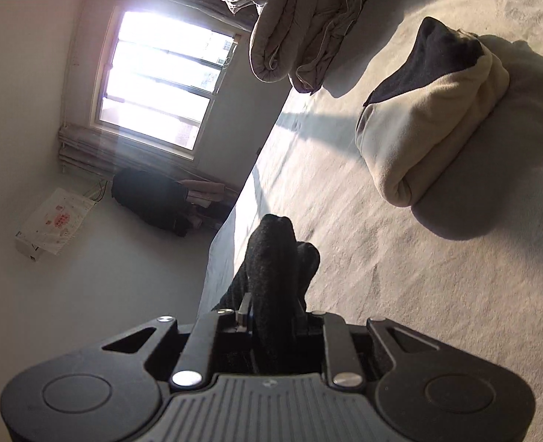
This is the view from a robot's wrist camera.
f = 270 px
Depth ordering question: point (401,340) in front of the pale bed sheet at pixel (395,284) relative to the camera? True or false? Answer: true
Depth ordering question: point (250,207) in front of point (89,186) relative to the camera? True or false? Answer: true
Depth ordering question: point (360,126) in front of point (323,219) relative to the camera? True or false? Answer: true
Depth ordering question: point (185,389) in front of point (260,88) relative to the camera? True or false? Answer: true
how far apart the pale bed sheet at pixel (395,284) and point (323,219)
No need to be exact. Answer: Somewhere around 23 centimeters.
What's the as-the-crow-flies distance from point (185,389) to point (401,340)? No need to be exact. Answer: My estimate is 6 centimeters.
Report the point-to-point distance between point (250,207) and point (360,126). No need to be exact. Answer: 93 centimeters
